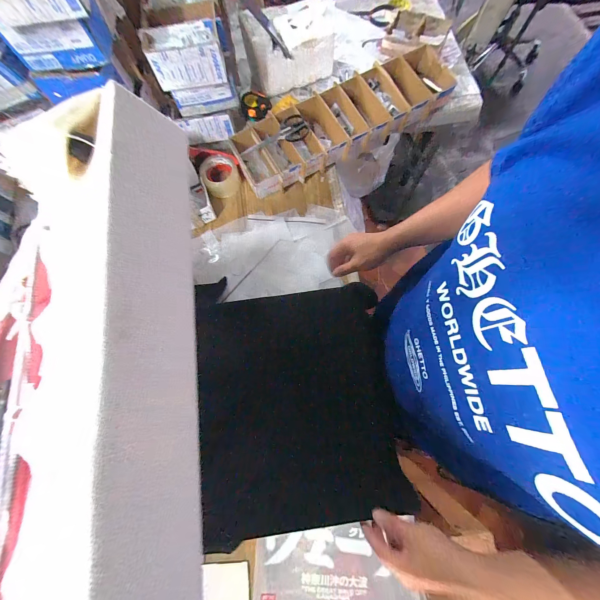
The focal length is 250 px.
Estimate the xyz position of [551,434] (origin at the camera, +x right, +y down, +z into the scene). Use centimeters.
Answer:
(16.7, 8.9, 16.8)

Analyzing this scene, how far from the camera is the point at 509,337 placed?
19.3 centimetres

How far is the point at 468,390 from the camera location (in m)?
0.24

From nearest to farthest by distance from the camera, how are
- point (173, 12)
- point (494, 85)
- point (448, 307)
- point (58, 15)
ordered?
1. point (448, 307)
2. point (58, 15)
3. point (173, 12)
4. point (494, 85)

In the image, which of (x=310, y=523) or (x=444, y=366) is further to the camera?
(x=310, y=523)

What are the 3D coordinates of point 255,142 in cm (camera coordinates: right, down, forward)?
(-12.5, -44.2, 70.8)

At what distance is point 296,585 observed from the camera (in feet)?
1.59

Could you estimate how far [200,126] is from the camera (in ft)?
2.29

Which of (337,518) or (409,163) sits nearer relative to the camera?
(337,518)

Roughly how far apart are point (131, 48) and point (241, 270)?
1.784ft

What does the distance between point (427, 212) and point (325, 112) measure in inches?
19.93

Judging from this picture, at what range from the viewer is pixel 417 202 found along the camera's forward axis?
154.6 centimetres

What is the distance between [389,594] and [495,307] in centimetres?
61.2

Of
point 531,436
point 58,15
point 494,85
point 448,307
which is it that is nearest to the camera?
point 531,436

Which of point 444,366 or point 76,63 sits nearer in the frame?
point 444,366

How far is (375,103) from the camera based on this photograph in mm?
712

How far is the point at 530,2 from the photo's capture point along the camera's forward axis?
1572 mm

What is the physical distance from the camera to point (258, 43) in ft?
2.25

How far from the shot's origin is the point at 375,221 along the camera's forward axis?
60.54 inches

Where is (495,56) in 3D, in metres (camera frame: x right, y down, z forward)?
(1.328, -1.653, 1.720)

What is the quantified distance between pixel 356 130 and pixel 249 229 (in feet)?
1.34

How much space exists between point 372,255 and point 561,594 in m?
0.46

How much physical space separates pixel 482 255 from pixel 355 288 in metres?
0.33
